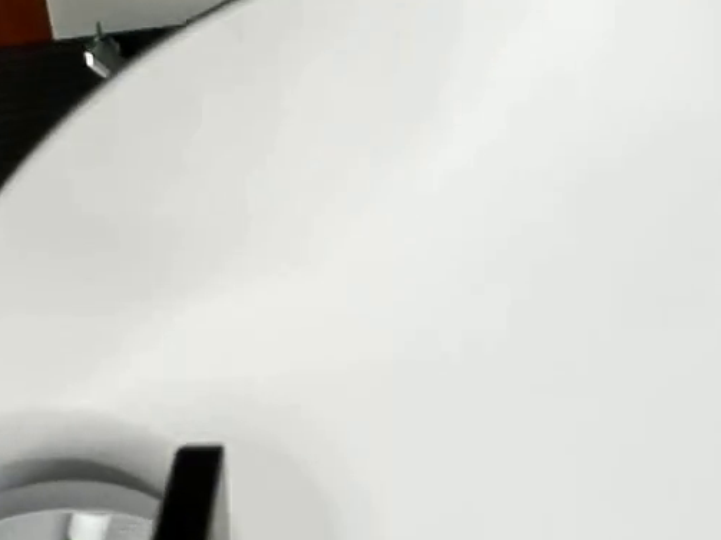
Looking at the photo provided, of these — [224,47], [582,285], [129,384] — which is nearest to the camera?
[224,47]

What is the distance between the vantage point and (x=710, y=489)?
585mm

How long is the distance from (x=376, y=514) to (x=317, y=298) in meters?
0.128

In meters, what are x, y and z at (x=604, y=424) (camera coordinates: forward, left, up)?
(0.556, -0.128, -0.082)

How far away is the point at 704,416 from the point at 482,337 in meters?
0.140

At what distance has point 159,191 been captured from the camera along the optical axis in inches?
18.13

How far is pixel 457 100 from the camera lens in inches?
18.84

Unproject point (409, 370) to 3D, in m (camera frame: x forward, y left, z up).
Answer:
(0.519, -0.024, -0.050)

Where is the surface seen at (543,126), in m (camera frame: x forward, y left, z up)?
(0.492, -0.083, 0.064)

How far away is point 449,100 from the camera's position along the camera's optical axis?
1.567 feet

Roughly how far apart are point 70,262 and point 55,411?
7.4 cm

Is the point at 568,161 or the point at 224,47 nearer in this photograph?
the point at 224,47

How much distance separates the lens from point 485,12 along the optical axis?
46.8 centimetres

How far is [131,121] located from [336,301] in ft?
0.412

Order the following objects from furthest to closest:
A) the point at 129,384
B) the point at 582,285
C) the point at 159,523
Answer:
1. the point at 582,285
2. the point at 129,384
3. the point at 159,523

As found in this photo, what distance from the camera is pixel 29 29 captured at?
1131 mm

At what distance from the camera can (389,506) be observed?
54.3cm

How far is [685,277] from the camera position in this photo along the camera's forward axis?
21.11 inches

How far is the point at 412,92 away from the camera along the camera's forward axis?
1.551 ft

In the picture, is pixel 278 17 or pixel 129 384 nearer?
pixel 278 17

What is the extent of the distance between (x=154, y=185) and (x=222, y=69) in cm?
5.8

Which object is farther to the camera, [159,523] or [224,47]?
[224,47]

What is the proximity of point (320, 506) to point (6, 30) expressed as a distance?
2.577 ft
